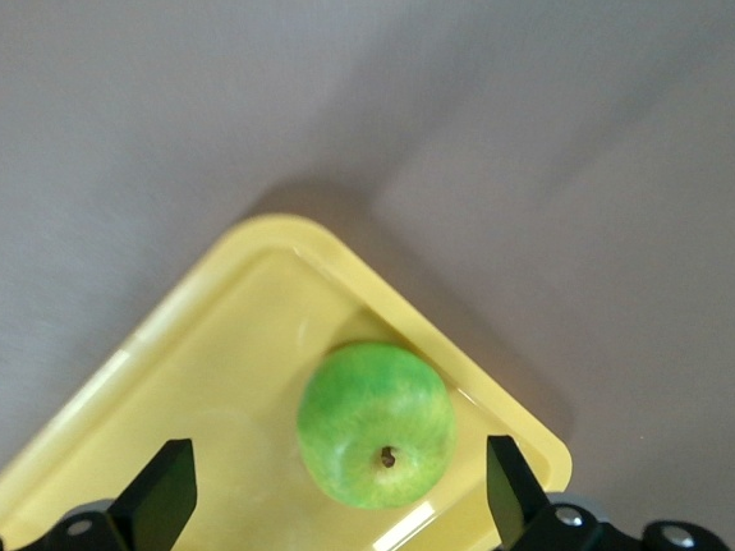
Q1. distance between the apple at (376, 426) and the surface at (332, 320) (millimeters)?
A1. about 68 mm

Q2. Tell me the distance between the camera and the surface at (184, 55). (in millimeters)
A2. about 218 mm

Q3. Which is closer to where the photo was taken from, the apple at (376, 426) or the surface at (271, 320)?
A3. the apple at (376, 426)

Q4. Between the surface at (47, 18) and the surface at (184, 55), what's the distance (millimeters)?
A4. about 56 mm

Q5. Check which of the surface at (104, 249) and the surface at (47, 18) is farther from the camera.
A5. the surface at (104, 249)

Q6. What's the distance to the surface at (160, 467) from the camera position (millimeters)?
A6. about 132 mm

